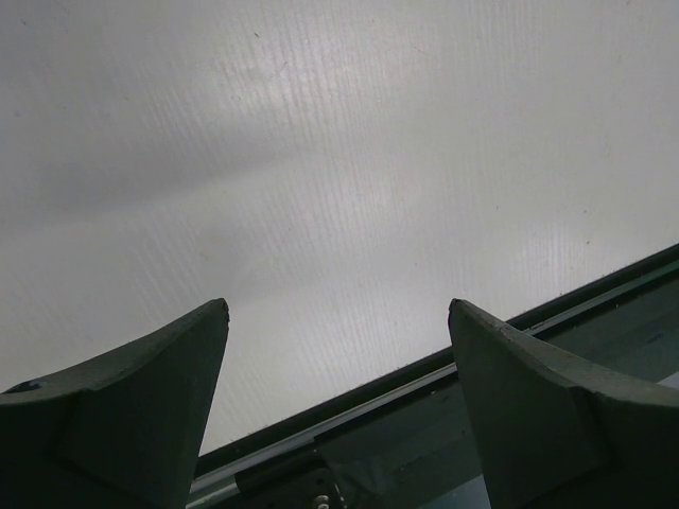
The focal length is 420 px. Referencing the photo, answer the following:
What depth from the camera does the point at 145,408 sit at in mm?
88

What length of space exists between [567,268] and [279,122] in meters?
0.255

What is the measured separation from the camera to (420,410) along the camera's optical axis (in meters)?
0.334

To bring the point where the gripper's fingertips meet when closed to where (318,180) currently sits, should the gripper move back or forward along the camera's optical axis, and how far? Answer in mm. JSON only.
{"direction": "forward", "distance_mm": 85}

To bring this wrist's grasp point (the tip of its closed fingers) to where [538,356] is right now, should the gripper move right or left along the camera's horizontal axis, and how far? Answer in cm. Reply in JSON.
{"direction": "right", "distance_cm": 4.5}

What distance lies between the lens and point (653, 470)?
0.182 ft

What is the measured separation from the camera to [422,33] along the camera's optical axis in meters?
0.221

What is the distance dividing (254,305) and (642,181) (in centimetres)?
30.9

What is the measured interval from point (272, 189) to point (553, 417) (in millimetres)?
183

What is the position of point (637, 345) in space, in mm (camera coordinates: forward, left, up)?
(401, -287, -82)

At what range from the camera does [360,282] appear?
0.887ft

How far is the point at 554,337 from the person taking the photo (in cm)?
35.8

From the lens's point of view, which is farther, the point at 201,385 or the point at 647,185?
the point at 647,185

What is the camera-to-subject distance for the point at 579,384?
0.243 feet

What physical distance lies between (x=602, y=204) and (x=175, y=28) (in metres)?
0.310

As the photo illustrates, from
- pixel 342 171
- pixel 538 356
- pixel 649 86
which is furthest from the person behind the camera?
pixel 649 86

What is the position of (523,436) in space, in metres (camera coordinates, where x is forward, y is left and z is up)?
(0.089, -0.039, -0.038)

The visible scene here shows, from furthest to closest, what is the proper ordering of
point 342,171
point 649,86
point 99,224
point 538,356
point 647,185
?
point 647,185
point 649,86
point 342,171
point 99,224
point 538,356

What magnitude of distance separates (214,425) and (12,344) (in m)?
0.126

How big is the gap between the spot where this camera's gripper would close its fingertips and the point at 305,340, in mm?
131

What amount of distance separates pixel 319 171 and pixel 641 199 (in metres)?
0.269

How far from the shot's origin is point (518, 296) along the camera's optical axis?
0.325 m

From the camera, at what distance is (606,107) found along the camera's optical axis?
282mm

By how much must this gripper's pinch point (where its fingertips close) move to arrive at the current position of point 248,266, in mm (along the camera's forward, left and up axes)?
(91, 52, 14)

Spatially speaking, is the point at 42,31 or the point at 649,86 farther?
the point at 649,86

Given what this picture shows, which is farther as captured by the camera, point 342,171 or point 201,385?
point 342,171

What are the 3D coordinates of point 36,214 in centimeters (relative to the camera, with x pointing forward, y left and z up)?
(19.4, 14.4, 2.2)
